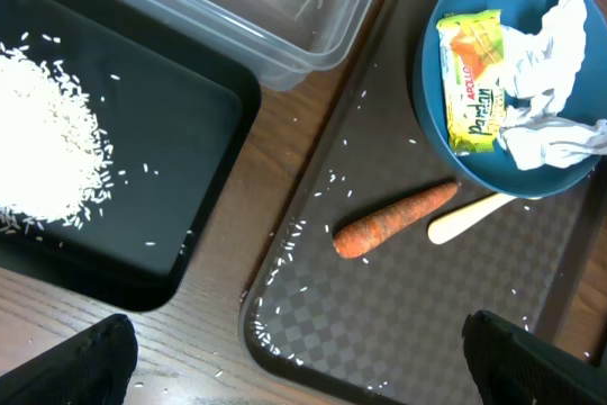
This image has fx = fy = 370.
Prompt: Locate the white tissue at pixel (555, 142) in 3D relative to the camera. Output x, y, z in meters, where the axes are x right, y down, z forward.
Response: (0.229, -0.053, 0.320)

